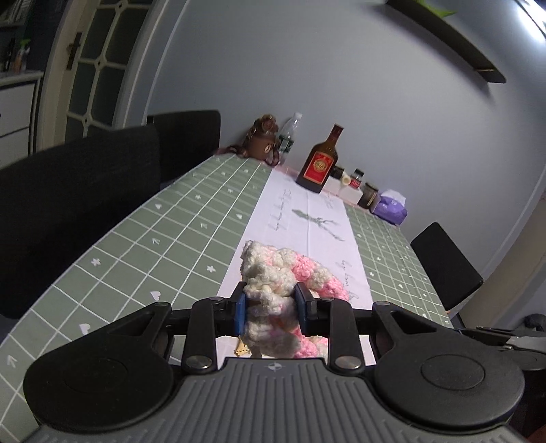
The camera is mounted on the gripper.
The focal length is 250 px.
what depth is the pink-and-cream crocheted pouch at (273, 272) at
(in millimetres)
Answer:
143 millimeters.
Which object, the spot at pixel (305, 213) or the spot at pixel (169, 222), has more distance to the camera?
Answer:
The spot at pixel (305, 213).
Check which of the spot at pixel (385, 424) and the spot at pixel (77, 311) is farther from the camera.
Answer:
The spot at pixel (77, 311).
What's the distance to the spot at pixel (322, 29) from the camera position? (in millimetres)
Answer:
763 millimeters.
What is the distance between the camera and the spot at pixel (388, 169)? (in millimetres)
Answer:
1001 millimeters.
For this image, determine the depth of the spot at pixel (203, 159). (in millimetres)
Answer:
774 millimeters.
